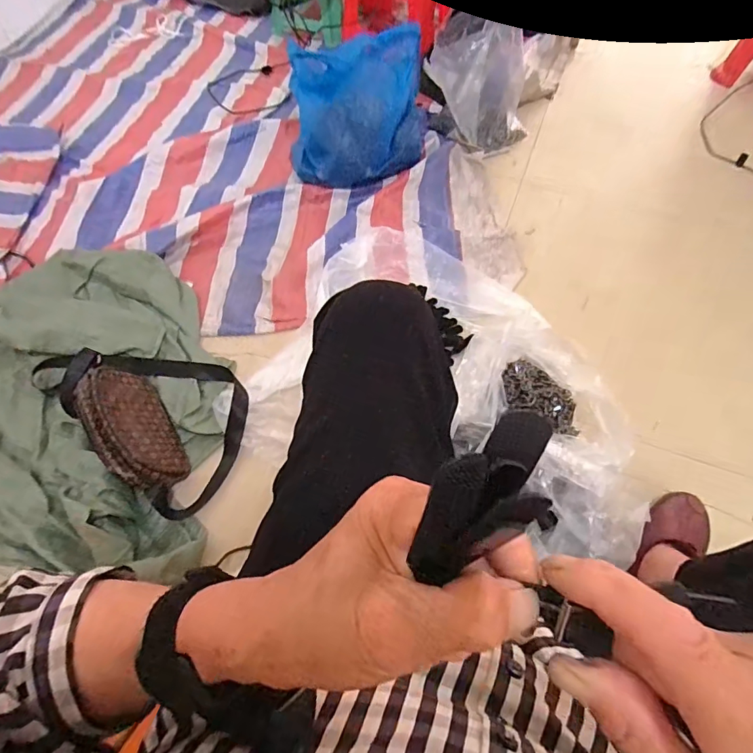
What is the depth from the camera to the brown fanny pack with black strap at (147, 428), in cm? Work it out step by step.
Edge pixels: (33, 374), (235, 376)
Actual span parallel to the image plane: about 34.6 cm
Span in the image = sqrt((235 - 33)^2 + (376 - 374)^2) = 202 px
Focal length: about 460 px
Depth = focal length * actual span / span in the image = 460 * 34.6 / 202 = 78.8 cm
